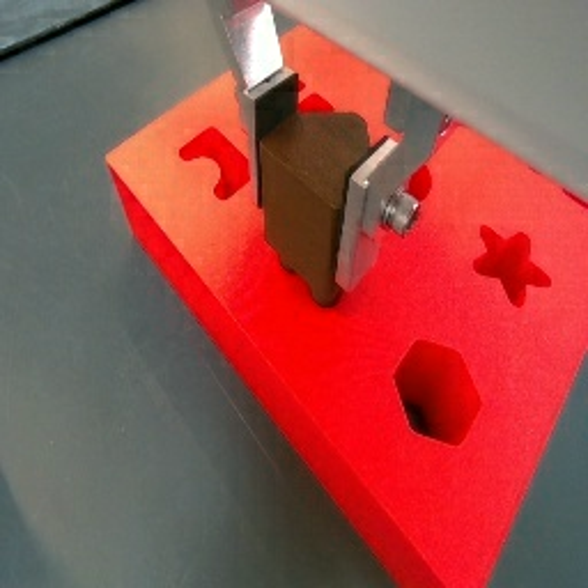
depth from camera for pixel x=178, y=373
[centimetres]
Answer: 20.1 centimetres
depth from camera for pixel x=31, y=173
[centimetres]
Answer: 26.0 centimetres
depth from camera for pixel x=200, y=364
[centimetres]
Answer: 20.4 centimetres
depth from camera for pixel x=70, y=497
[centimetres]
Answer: 17.2 centimetres
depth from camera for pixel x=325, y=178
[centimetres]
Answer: 12.2 centimetres
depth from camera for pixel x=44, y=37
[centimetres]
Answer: 32.6 centimetres
